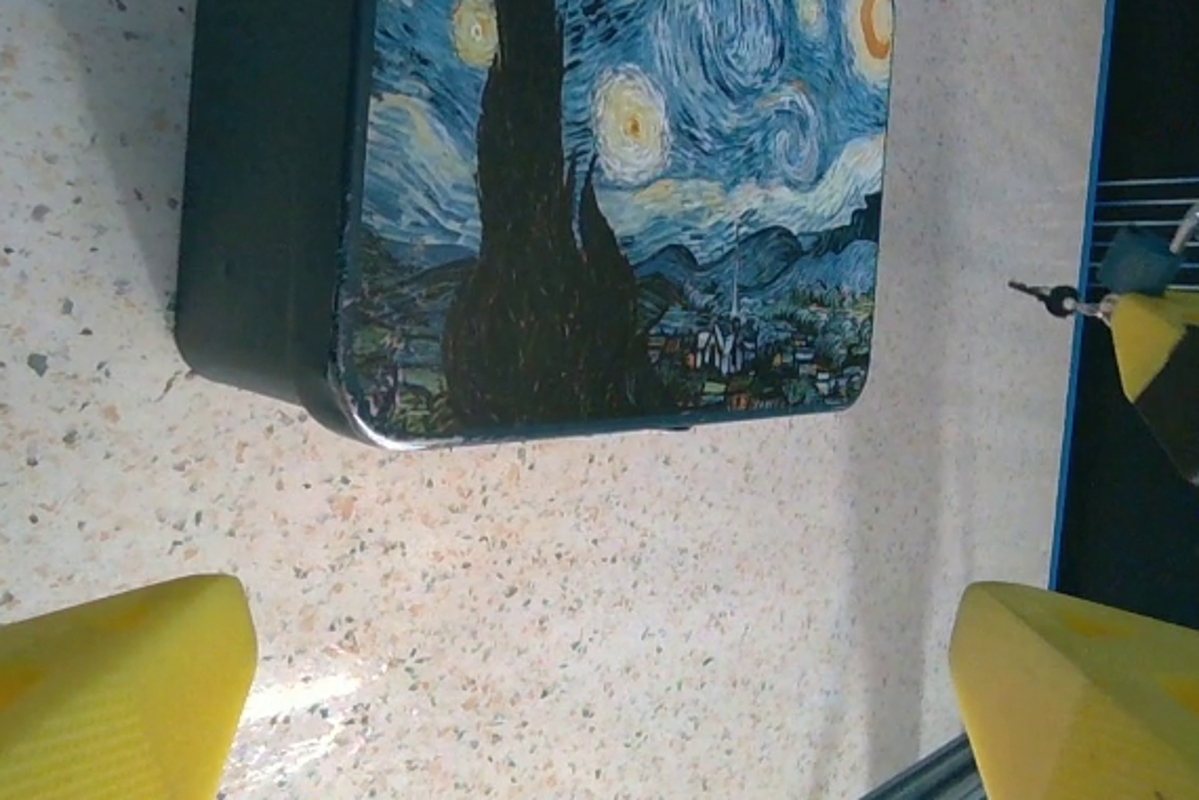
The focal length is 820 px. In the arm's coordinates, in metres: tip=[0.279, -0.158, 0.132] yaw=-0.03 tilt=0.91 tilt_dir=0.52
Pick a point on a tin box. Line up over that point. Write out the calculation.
Tin box: pixel (611, 131)
Where the gripper would land: (184, 458)
Gap right in the image ~ 0.052 m
Gap up in the image ~ 0.068 m
Image right, in the arm's axes = (cos(yaw), sin(yaw)) = (cos(-0.03), sin(-0.03)) = (1.000, -0.030)
Image up, in the arm's axes = (-sin(yaw), cos(yaw)) = (0.030, 1.000)
Move = gap right * image right + gap up * image up = 0.052 * (1.000, -0.030) + 0.068 * (0.030, 1.000) = (0.054, 0.066) m
Target = tip + move = (0.279, -0.158) + (0.054, 0.066) = (0.333, -0.092) m
Length of the move = sqrt(0.054**2 + 0.066**2) = 0.085 m
Lined up already (within 0.02 m)? 0.085 >= 0.02, so no
